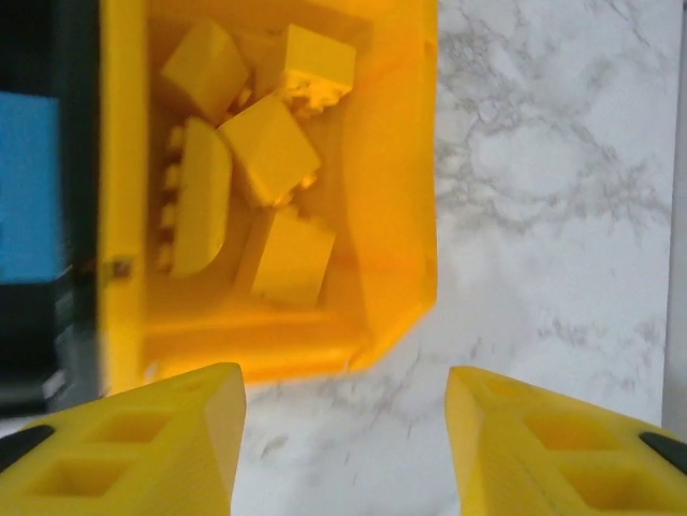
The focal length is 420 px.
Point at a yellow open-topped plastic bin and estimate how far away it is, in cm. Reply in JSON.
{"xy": [165, 327], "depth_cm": 18.9}
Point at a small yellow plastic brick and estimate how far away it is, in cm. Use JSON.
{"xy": [204, 75], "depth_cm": 17.0}
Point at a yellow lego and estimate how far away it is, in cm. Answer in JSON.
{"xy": [287, 252], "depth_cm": 19.0}
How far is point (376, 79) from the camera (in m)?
0.188
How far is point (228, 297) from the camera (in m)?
0.207
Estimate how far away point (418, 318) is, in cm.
18.0
